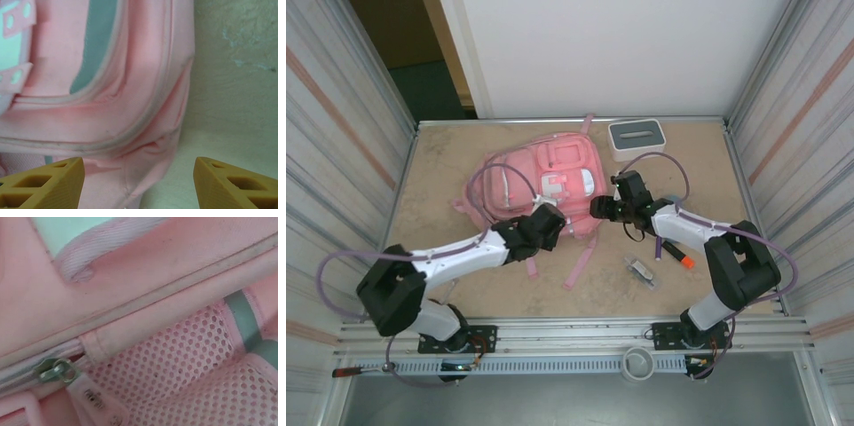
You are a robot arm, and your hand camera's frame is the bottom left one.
- distance from camera to the pink backpack at [80, 291]: 12.8 centimeters
- the point at [46, 394] distance from the pink backpack at [80, 291]: 4.6 centimeters
- the point at [242, 227] observed depth: 13.8 centimeters
- sensor-to-point at [239, 370] distance: 13.6 centimeters
- 3D dist the point at [116, 304] to the point at [118, 320]: 0.6 centimeters
- Euclidean distance the point at [114, 227] to the point at [239, 370]: 7.5 centimeters
